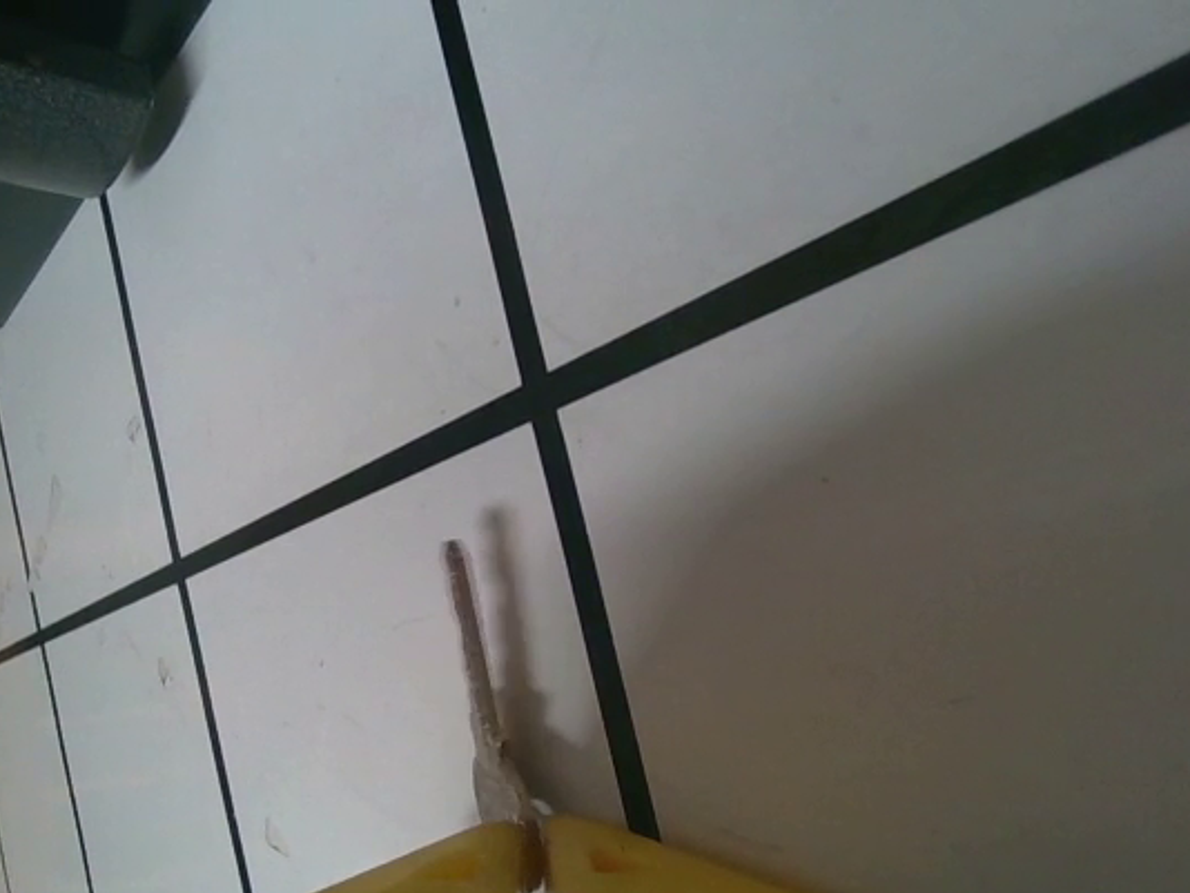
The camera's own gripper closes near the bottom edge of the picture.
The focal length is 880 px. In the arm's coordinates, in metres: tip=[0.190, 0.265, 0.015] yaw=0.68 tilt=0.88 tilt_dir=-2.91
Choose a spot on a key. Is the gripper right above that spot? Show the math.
Key: pixel (478, 669)
Spot straight below the gripper: (572, 850)
Gap right in the picture ~ -0.013 m
Gap up in the picture ~ 0.018 m
Picture right, in the arm's axes = (cos(yaw), sin(yaw)) = (cos(0.68), sin(0.68)) = (0.778, 0.629)
Picture up, in the arm's axes = (-sin(yaw), cos(yaw)) = (-0.629, 0.778)
Move = gap right * picture right + gap up * picture up = -0.013 * (0.778, 0.629) + 0.018 * (-0.629, 0.778) = (-0.021, 0.006) m
Goal = tip + move = (0.190, 0.265) + (-0.021, 0.006) = (0.169, 0.271) m
Distance to move = sqrt((-0.021)**2 + 0.006**2) = 0.022 m
Lined up (within 0.02 m)? 0.022 >= 0.02, so no
